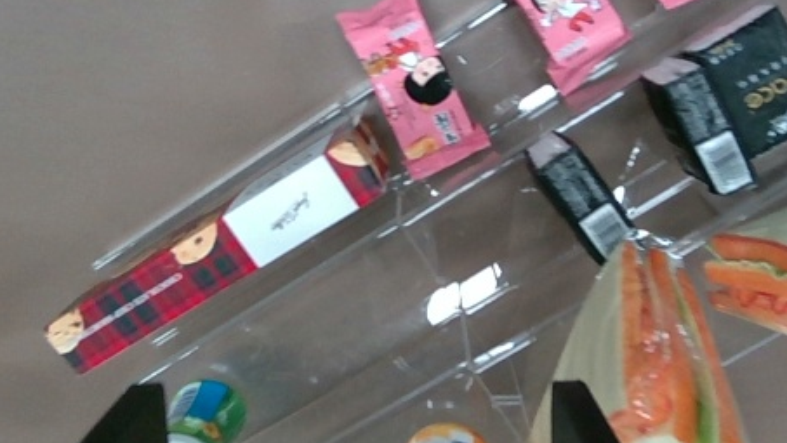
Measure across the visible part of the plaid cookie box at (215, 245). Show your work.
True size ≈ 4.4 cm
Opposite edges: (200, 220), (237, 281)
Apparent size = √((237 − 200)² + (281 − 220)²) = 71 px
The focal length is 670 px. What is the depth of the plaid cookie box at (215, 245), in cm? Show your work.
Depth = focal length × true size / apparent size = 670 × 4.4 / 71 = 41.5 cm
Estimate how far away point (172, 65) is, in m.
0.503
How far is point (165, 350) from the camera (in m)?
0.544
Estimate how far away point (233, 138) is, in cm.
51.2
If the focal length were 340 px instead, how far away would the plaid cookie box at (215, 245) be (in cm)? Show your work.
Depth = focal length × true size / apparent size = 340 × 4.4 / 71 = 21.1 cm
